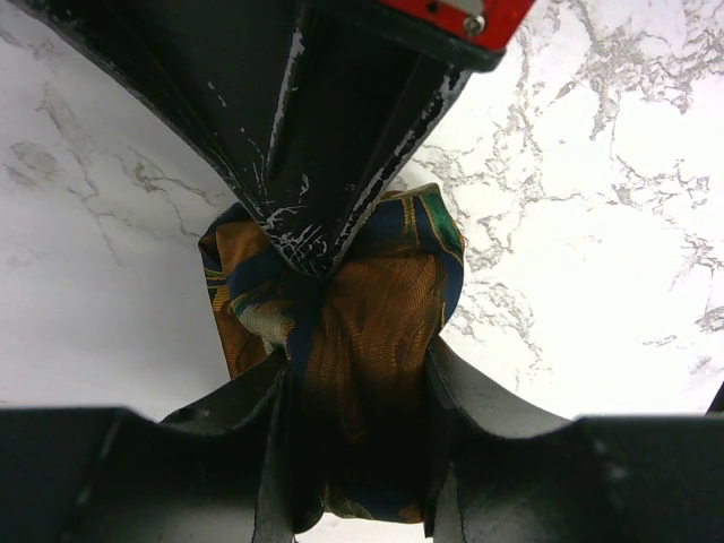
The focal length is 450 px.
**Question:** Would you say pixel (x=320, y=58) lies more than 2 inches from where the camera is?
A. Yes
B. No
**Answer:** A

**Question:** Compute the depth of pixel (x=302, y=246) in camera coordinates.
A. 4.5 inches
B. 2.3 inches
**Answer:** A

**Question:** Next: depth of pixel (x=365, y=246) minus depth of pixel (x=229, y=522).
A. 2.3 inches
B. 1.3 inches
**Answer:** A

